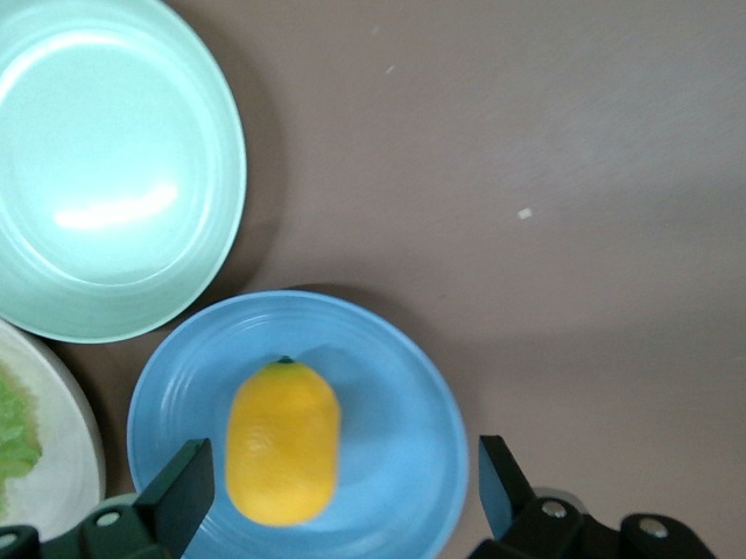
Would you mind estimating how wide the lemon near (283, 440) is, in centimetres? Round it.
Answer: Approximately 6 centimetres.
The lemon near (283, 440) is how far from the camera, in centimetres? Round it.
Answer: The camera is 22 centimetres from the lemon near (283, 440).
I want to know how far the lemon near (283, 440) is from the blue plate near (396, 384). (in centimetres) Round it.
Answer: My estimate is 7 centimetres.
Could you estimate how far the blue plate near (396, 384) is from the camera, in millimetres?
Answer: It's 261 millimetres away.
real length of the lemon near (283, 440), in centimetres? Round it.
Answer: I make the lemon near (283, 440) about 8 centimetres.
